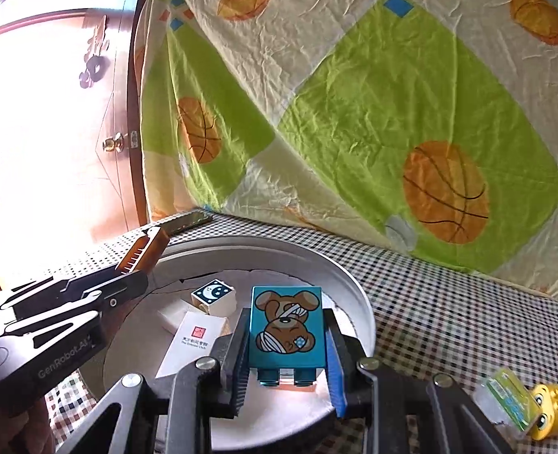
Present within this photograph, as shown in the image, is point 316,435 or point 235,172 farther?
point 235,172

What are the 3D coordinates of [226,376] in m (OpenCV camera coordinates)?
(-0.017, 0.047, 0.068)

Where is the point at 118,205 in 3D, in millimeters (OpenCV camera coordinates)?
(-604, -96, 802)

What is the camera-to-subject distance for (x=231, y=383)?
0.066 meters

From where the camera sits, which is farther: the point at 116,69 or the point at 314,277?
the point at 116,69

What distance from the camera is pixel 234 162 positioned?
0.524 m

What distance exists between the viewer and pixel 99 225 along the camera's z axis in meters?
0.996

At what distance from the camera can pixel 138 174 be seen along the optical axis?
2.257 feet

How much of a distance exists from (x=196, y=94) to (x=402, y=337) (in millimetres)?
602

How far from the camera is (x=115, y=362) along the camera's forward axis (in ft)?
0.604

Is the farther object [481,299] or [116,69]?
[116,69]

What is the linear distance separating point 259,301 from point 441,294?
1.051ft

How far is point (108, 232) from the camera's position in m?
0.945

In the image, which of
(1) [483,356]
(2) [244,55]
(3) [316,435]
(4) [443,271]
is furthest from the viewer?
(2) [244,55]

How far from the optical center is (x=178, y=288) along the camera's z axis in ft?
0.996

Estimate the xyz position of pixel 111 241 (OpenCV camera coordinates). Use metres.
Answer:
(-0.368, 0.023, 0.464)

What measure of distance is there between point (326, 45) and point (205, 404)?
45.8 centimetres

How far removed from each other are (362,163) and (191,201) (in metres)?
0.455

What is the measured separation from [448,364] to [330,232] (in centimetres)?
33.4

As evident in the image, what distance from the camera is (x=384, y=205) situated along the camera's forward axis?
1.309 ft

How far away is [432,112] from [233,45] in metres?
0.395

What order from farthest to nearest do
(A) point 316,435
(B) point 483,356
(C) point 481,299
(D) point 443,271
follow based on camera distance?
(D) point 443,271 > (C) point 481,299 > (B) point 483,356 > (A) point 316,435

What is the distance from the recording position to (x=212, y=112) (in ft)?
1.642
